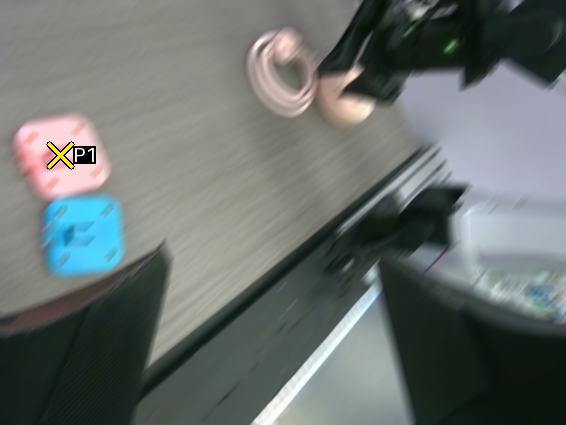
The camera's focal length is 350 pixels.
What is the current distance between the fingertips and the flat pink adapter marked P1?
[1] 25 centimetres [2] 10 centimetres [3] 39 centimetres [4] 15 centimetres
1

